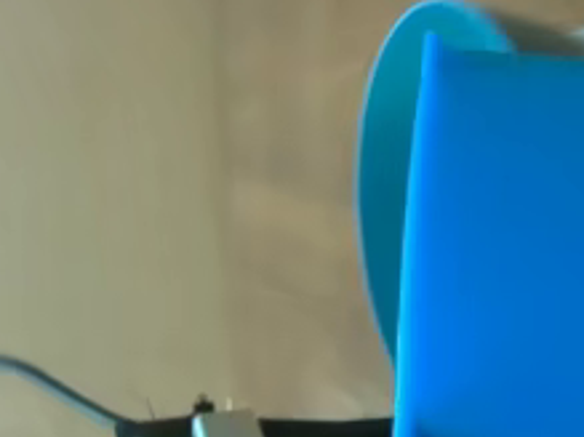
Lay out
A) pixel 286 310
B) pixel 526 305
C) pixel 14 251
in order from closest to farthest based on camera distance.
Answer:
pixel 526 305 < pixel 286 310 < pixel 14 251

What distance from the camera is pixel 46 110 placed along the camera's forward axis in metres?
1.056

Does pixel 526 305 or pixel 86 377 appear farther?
pixel 86 377

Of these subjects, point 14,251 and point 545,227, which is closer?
point 545,227

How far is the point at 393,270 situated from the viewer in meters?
0.400

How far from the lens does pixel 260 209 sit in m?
0.973

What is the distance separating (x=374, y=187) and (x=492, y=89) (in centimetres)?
30.4

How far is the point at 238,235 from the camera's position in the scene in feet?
3.520

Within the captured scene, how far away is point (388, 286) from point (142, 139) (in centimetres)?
75.1

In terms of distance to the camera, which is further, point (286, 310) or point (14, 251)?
point (14, 251)

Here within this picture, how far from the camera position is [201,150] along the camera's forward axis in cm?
113.6

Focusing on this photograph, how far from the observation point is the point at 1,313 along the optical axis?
3.444 feet

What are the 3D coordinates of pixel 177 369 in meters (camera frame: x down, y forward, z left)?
(0.194, 1.134, 0.142)

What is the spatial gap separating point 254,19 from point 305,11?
0.176 m

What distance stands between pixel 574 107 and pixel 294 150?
29.42 inches

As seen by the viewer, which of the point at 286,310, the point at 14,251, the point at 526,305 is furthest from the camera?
the point at 14,251

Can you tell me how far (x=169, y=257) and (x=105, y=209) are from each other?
9.9cm

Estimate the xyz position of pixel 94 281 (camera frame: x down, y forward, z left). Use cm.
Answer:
(7.7, 109.0, 23.4)

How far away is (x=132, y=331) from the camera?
43.72 inches

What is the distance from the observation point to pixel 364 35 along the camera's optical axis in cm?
66.9

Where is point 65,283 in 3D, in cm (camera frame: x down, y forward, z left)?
(7.9, 107.7, 26.5)

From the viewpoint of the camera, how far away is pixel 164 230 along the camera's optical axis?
1123mm
